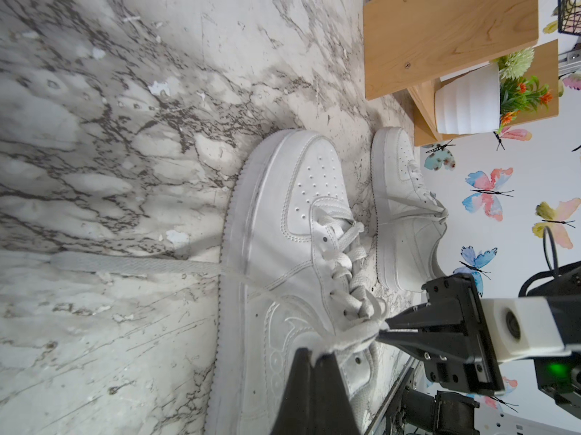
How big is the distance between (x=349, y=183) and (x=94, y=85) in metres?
0.288

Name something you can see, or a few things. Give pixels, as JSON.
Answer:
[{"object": "white lace", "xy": [352, 339]}]

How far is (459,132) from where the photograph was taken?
1.717ft

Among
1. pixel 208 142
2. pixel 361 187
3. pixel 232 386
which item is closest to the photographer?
pixel 232 386

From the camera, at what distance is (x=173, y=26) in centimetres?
16.7

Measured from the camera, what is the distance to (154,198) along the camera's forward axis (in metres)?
0.156

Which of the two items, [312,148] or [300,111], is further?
[300,111]

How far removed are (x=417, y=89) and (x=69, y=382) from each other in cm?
49.2

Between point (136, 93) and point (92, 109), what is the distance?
2.5 cm

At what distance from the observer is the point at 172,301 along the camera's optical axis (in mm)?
161

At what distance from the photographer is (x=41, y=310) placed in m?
0.119

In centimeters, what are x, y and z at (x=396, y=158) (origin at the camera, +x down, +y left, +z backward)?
(-9.2, -17.9, -39.6)

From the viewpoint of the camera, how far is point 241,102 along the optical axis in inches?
8.11

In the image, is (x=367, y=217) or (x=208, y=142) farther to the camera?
(x=367, y=217)

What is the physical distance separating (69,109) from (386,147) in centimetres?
38.9

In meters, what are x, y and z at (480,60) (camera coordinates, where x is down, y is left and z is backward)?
(-0.198, -0.257, -0.310)

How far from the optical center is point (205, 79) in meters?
0.182

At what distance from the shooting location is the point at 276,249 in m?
0.165
